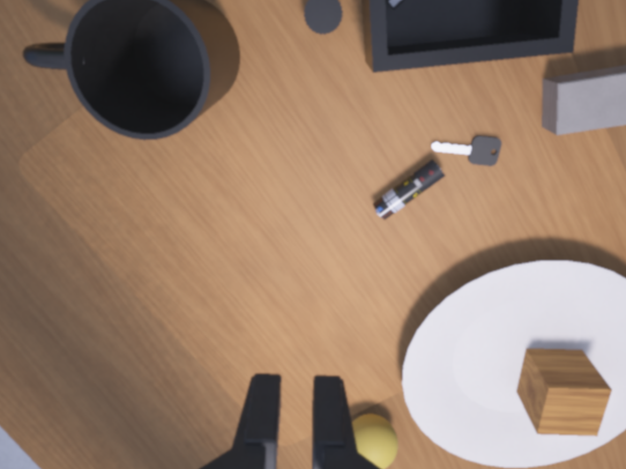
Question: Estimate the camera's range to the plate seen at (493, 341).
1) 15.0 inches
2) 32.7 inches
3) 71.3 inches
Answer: 1

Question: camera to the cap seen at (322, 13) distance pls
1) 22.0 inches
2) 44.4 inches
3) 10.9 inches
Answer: 3

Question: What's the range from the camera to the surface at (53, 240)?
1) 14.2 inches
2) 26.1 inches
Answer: 1

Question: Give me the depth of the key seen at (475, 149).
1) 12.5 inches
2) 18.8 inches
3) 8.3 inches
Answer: 1

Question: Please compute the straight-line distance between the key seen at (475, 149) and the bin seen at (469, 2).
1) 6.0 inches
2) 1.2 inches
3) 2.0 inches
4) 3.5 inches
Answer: 4

